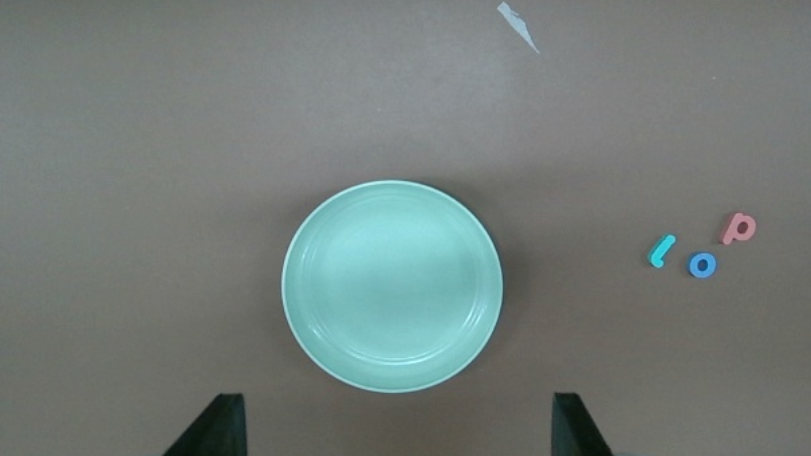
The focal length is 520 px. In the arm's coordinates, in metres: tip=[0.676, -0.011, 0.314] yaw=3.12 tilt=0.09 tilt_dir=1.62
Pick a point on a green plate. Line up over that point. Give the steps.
Green plate: at (394, 282)
Spot straight below the gripper: (419, 214)
Offset right in the picture ≈ -0.025 m
Offset up in the picture ≈ -0.065 m
Picture right, in the arm's axes = (cos(yaw), sin(yaw)) = (cos(3.12), sin(3.12)) = (-1.000, 0.022)
Picture up, in the arm's axes = (-sin(yaw), cos(yaw)) = (-0.022, -1.000)
Move = offset right * picture right + offset up * picture up = -0.025 * (-1.000, 0.022) + (-0.065) * (-0.022, -1.000) = (0.026, 0.064) m
Target = tip + move = (0.676, -0.011) + (0.026, 0.064) = (0.702, 0.053) m
Distance to move = sqrt(0.026^2 + 0.064^2) = 0.069 m
Lined up already (within 0.02 m)? 0.069 >= 0.02, so no
